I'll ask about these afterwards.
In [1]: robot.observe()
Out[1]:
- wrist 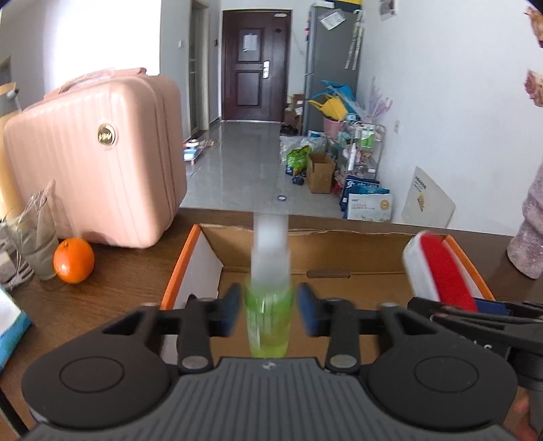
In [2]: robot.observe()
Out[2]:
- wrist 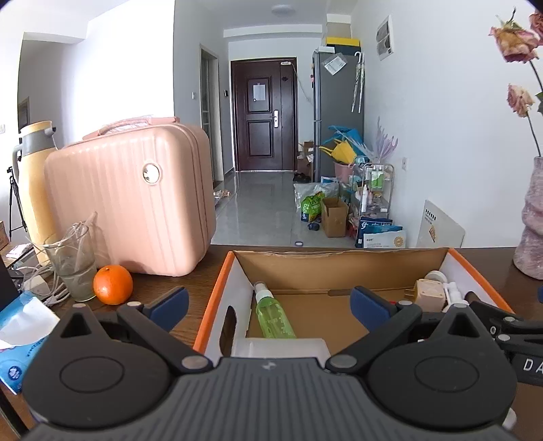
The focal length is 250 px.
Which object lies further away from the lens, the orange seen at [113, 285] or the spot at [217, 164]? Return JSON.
{"value": "spot at [217, 164]"}

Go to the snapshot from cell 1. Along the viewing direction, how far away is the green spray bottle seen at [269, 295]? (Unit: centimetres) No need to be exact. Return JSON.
{"value_cm": 13}

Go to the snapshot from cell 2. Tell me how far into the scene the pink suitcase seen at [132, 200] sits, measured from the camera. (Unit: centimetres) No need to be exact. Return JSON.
{"value_cm": 32}

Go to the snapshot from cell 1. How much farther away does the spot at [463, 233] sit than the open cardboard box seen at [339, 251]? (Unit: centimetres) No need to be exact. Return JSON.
{"value_cm": 11}

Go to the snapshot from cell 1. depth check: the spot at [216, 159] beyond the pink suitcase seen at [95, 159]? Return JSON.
{"value": true}

